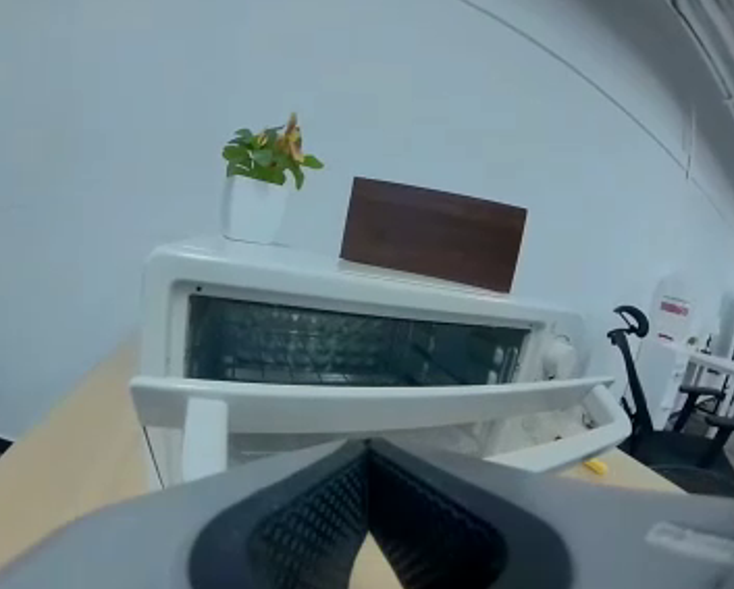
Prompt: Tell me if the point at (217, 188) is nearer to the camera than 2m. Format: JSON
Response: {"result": true}

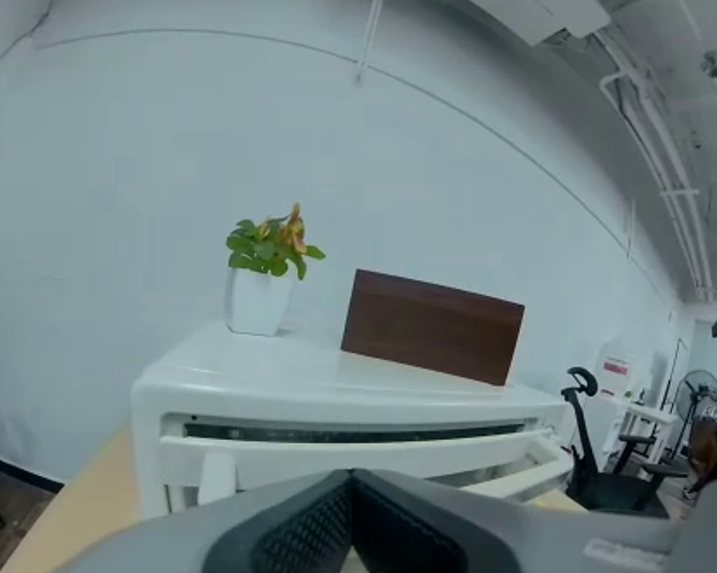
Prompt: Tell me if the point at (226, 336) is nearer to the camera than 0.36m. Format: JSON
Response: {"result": true}

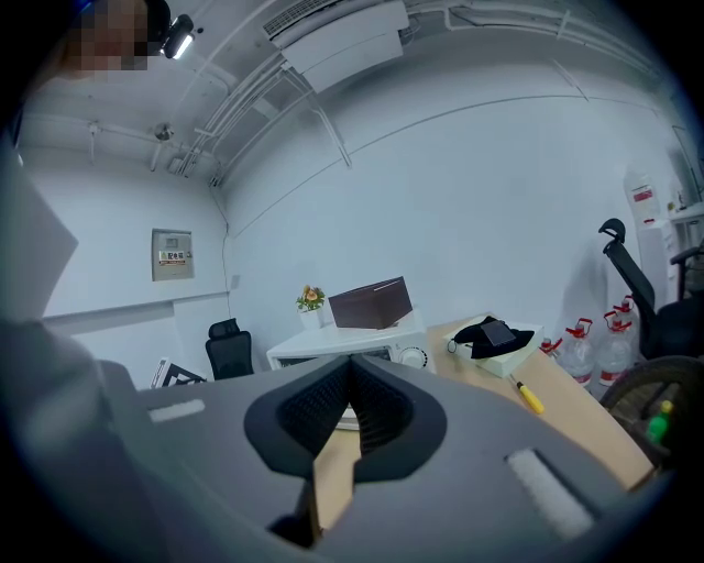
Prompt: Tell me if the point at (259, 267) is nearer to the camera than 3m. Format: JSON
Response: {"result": true}

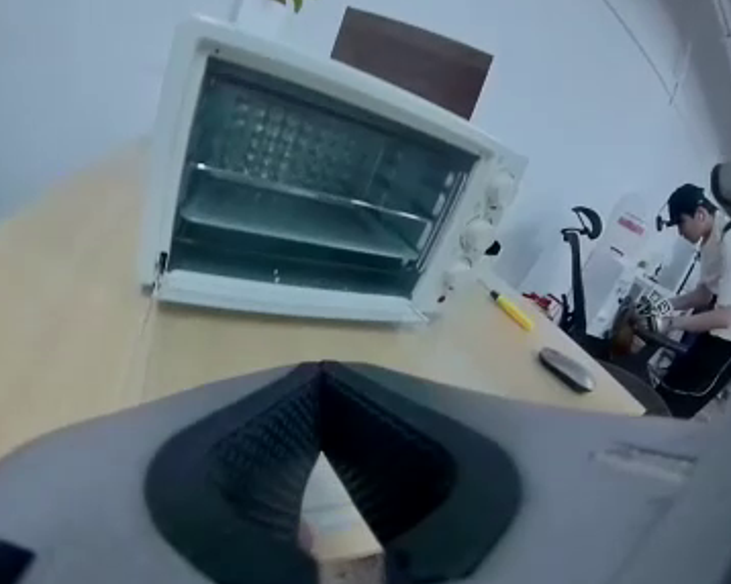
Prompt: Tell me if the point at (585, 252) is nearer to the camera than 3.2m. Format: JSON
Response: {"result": true}

